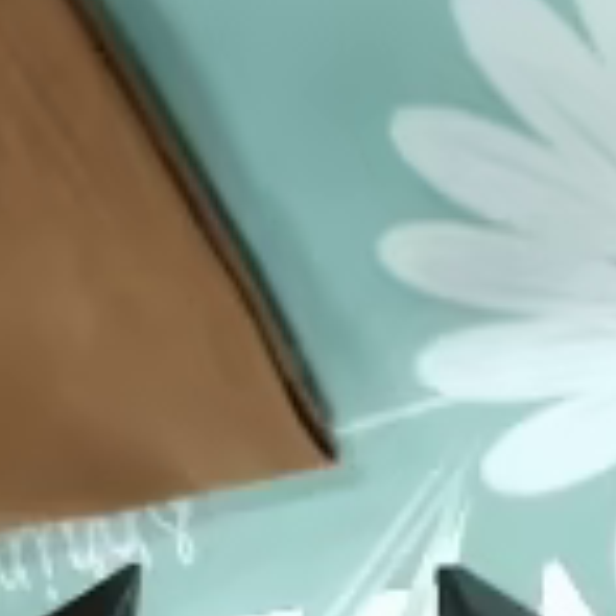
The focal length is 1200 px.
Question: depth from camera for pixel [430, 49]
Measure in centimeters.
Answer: Approx. 19.0 centimeters.

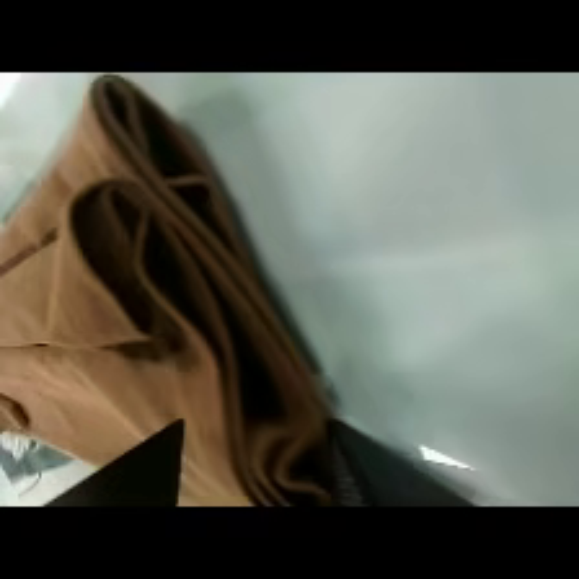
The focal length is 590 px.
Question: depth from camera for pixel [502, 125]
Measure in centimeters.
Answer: Approx. 11.1 centimeters.

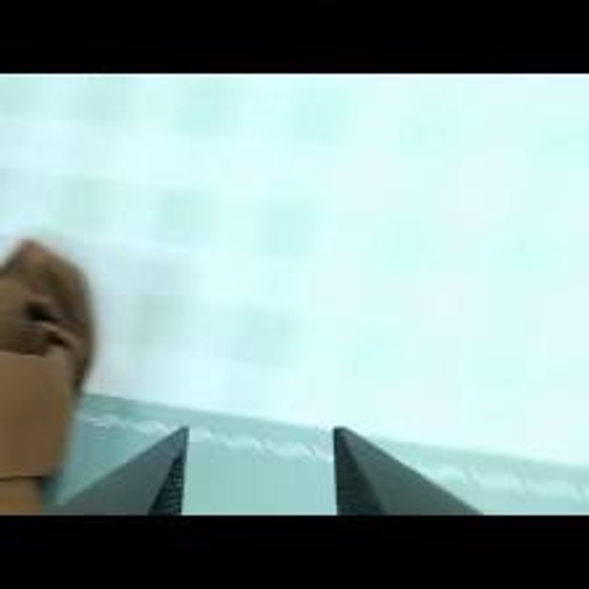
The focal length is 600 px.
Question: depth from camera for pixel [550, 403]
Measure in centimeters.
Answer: Approx. 40.6 centimeters.

